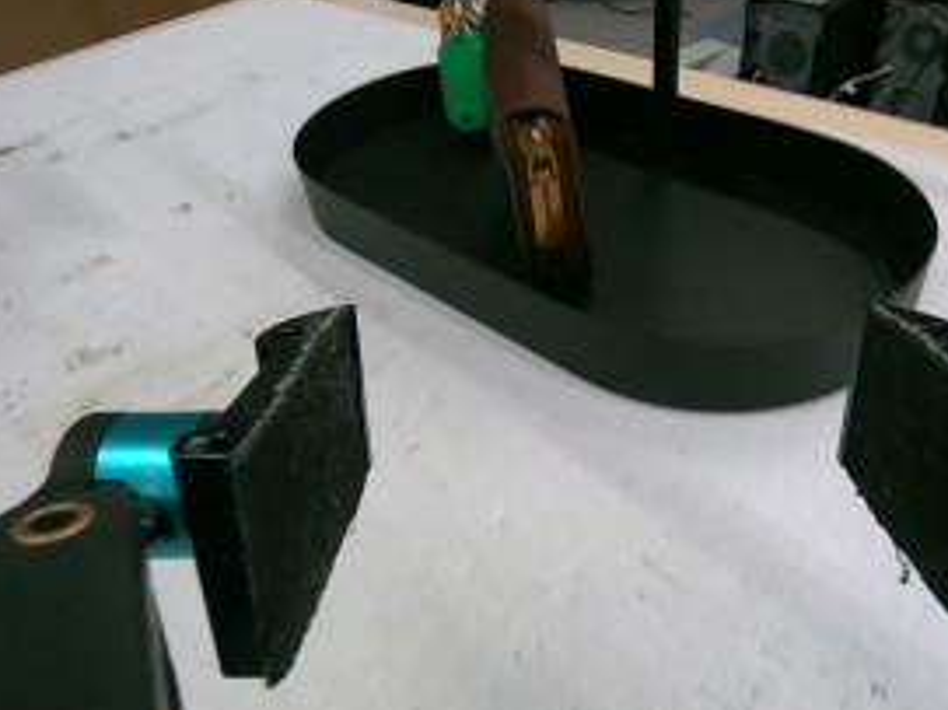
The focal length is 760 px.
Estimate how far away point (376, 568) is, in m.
0.213
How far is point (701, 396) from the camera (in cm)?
24.2
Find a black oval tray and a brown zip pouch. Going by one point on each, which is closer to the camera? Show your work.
Black oval tray: at (764, 232), depth ≈ 32.0 cm
Brown zip pouch: at (533, 131), depth ≈ 24.0 cm
Compare the depths: 24.0 < 32.0
Closer to the camera: brown zip pouch
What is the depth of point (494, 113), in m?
0.248
